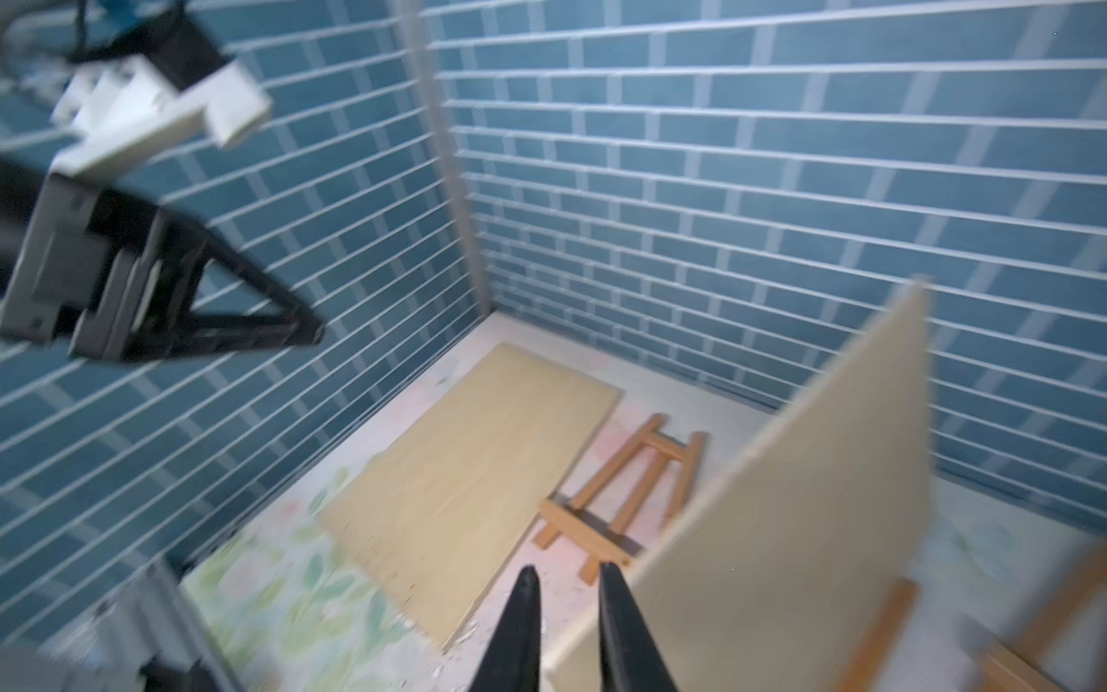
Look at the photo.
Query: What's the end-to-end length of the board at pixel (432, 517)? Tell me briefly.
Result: 18 inches end to end.
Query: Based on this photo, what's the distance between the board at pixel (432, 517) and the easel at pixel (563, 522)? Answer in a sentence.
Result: It's about 8 inches.
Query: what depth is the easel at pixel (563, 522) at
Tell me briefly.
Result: Roughly 22 inches from the viewpoint.
